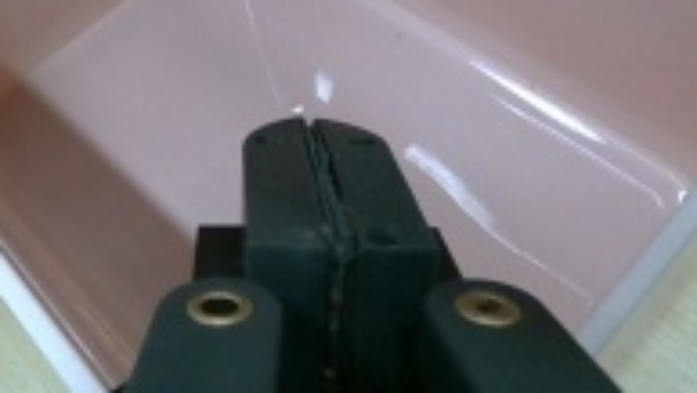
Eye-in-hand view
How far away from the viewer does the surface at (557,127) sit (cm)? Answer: Somewhere near 24.3 cm.
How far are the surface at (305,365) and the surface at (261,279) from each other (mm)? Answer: Straight line: 11 mm.
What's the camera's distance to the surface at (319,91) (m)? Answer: I'd estimate 0.260 m.
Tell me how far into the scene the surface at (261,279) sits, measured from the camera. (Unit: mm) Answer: It's about 82 mm away.
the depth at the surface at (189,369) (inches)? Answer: It's roughly 2.5 in from the lens.
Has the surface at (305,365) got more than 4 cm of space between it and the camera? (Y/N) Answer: Y.
